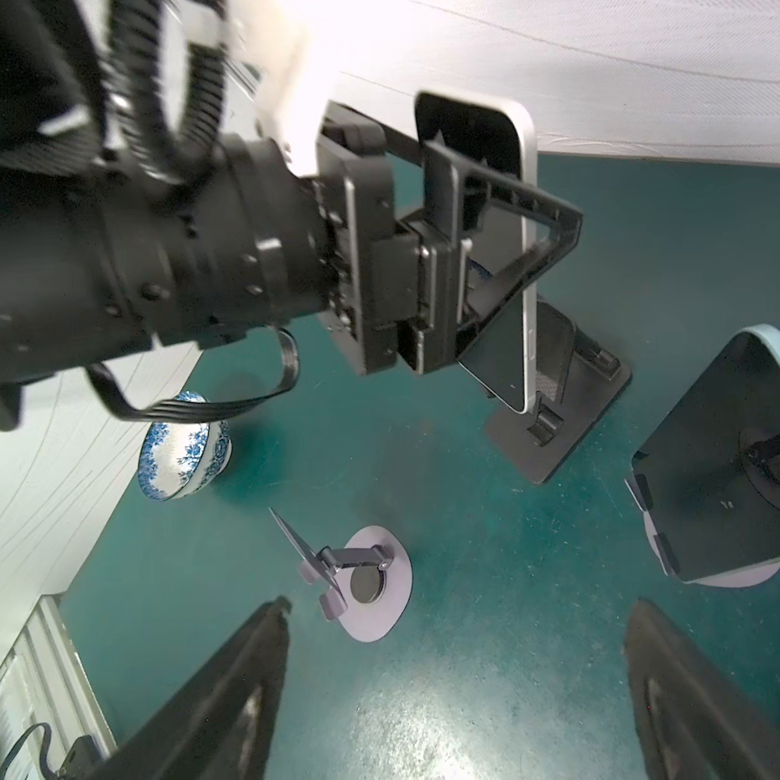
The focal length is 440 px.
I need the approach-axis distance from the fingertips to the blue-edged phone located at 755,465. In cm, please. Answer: The blue-edged phone located at 755,465 is 7.0 centimeters ahead.
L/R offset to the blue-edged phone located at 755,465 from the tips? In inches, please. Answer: 4.5 inches right, roughly.
